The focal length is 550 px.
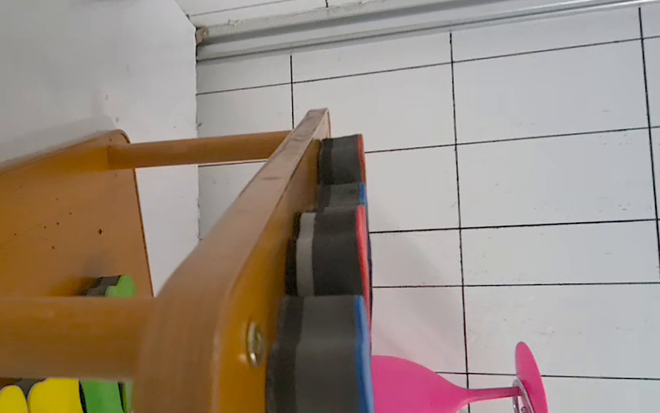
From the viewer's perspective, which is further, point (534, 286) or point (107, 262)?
point (534, 286)

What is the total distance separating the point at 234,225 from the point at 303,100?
0.530 m

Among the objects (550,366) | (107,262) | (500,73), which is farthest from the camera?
(500,73)

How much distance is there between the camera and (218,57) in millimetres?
636

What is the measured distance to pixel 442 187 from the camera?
600 mm

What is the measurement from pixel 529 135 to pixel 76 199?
17.97 inches

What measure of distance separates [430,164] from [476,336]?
0.165 meters

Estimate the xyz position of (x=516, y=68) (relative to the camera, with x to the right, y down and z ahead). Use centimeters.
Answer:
(17.3, -12.5, 61.1)

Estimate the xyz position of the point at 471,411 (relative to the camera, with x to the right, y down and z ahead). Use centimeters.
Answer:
(12.8, 18.6, 56.4)

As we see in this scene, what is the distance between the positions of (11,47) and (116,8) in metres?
0.143

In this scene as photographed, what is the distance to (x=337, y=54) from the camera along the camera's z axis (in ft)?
2.063

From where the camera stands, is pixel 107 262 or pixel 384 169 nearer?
pixel 107 262

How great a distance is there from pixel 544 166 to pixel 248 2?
0.329m

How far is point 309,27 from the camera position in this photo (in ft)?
2.027

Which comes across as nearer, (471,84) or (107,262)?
(107,262)

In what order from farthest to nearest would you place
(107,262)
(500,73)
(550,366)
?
(500,73), (550,366), (107,262)

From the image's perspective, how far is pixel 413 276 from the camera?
0.591 metres

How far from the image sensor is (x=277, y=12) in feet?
2.007

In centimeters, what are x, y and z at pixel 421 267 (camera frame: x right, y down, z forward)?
(8.5, 6.0, 59.2)

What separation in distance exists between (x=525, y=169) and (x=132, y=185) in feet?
1.281

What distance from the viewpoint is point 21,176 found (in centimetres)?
23.7

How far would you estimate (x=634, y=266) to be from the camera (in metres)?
0.579

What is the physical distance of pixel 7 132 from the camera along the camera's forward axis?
238mm
